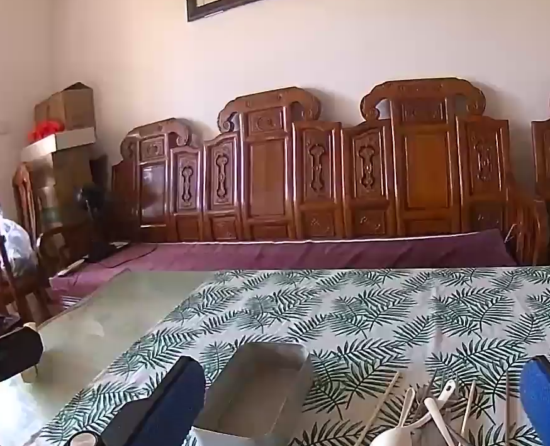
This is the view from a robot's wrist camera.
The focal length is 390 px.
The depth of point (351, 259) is 134 cm.
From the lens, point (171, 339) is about 78 cm away.
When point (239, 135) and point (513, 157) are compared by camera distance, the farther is point (239, 135).
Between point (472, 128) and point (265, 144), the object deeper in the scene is point (265, 144).
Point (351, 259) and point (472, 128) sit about 73 cm from each other.
